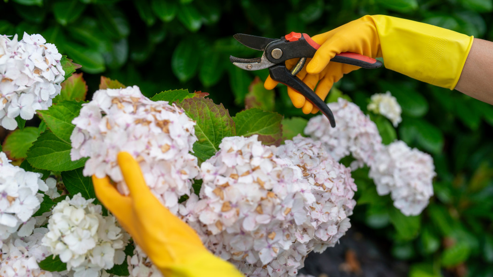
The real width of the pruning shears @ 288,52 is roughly 0.07 meters.
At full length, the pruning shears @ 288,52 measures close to 0.20 meters.
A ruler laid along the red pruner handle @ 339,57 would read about 0.13 meters.
